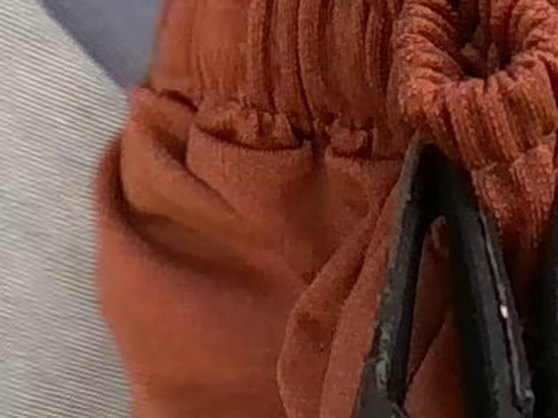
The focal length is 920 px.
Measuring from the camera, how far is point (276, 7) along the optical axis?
5.95 inches

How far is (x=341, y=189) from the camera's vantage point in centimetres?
15.0

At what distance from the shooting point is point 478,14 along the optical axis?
129 millimetres

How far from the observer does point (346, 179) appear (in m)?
0.148
